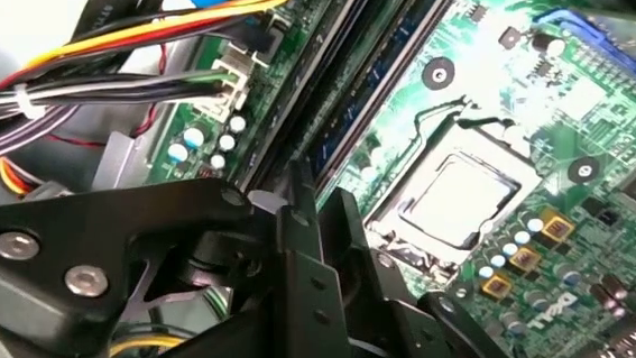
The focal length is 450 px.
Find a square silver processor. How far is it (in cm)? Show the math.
Position in the image: (468, 181)
Edges: (415, 247), (499, 141)
Apparent span = sqrt((499 - 415)**2 + (247 - 141)**2) = 135 px
Physical span ~ 5.5 cm
Distance = focal length * physical span / apparent span = 450 * 5.5 / 135 = 18.3 cm
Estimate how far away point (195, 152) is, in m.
0.184
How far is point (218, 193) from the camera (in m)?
0.109
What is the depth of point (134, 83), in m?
0.125
